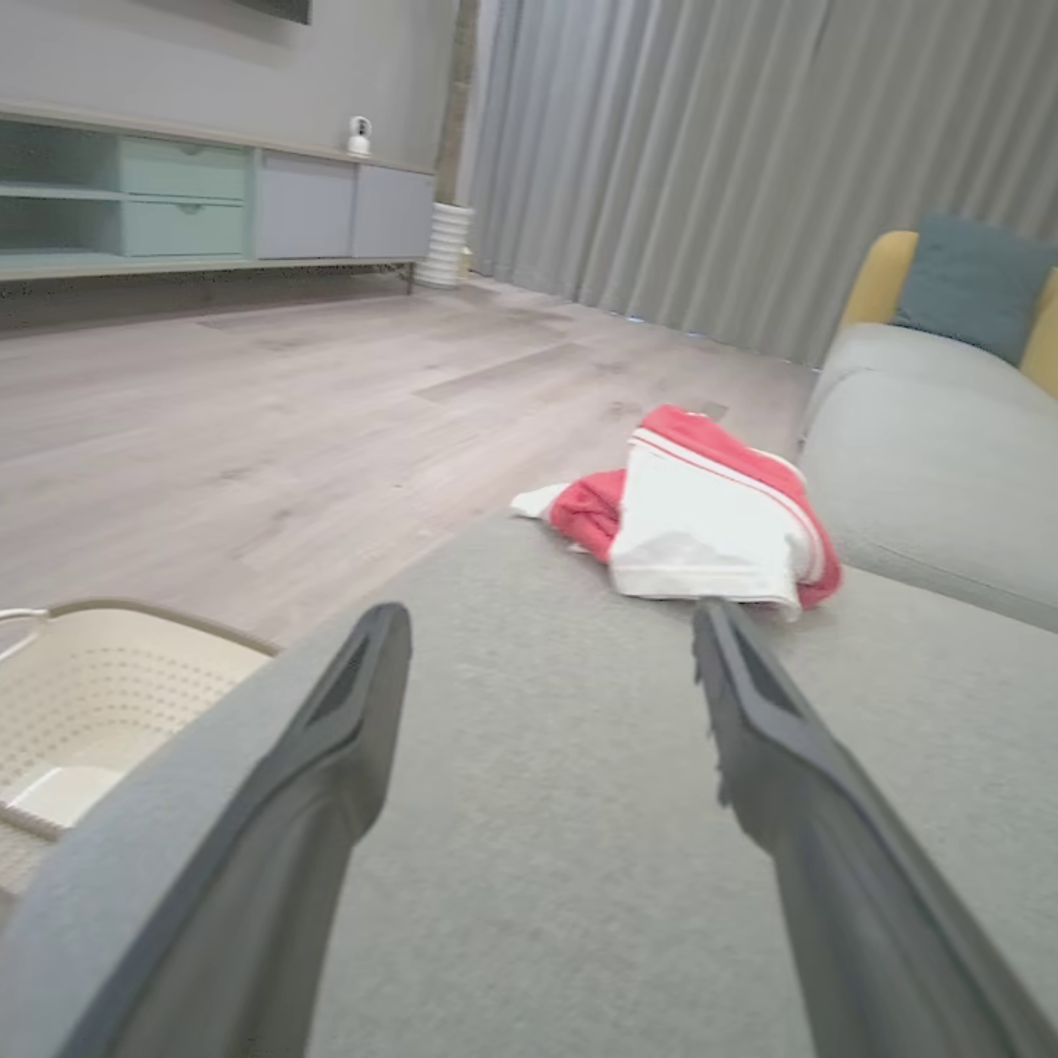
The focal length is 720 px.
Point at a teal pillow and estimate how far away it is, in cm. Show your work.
Pixel: (982, 269)
Opposite edges: (911, 264), (1035, 306)
Span in the image = sqrt((1035 - 911)^2 + (306 - 264)^2) = 131 px
Physical span ≈ 43.7 cm
Distance = focal length * physical span / span in the image = 720 * 43.7 / 131 = 240.2 cm
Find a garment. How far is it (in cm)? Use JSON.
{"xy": [701, 526], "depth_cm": 40.6}
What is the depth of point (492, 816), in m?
0.266
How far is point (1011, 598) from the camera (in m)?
0.650
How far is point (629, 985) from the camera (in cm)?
22.1
